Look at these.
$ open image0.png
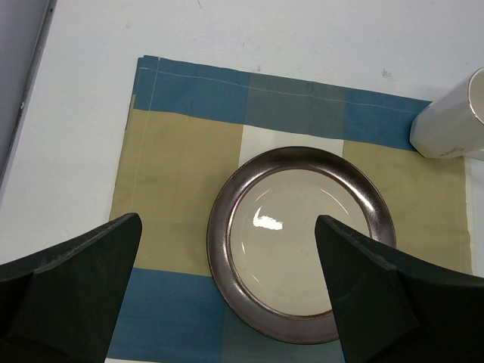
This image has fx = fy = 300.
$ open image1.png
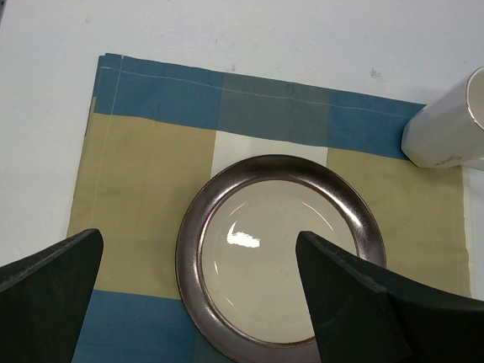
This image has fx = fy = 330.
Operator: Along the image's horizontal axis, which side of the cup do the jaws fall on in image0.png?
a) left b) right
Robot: a) left
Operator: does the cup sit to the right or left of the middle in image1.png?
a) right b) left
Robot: a) right
